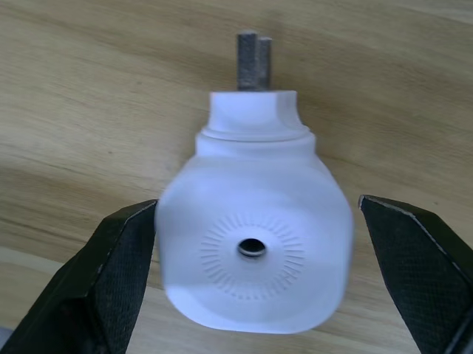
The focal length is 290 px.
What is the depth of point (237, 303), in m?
0.089
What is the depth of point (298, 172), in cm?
8.0
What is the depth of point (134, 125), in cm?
11.7
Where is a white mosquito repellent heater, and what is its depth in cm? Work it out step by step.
Pixel: (255, 223)
Edge pixels: (176, 176), (339, 188)
Apparent size = sqrt((339 - 176)**2 + (188 - 176)**2) = 163 px
Physical size ~ 4.8 cm
Distance from the camera = focal length * physical size / apparent size = 290 * 4.8 / 163 = 8.5 cm
